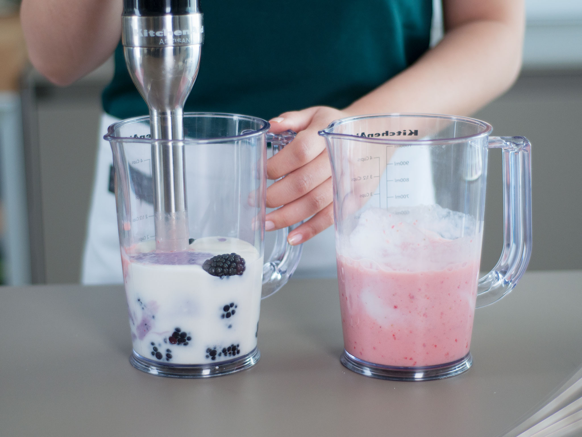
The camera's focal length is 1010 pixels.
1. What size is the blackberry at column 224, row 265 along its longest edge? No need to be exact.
0.03m end to end.
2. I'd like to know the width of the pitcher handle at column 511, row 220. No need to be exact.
It's about 0.02m across.
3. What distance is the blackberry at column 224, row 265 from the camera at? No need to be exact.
It's about 0.73m away.
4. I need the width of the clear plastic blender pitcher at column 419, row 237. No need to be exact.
My estimate is 0.14m.
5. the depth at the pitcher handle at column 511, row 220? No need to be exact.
Roughly 0.78m from the viewpoint.
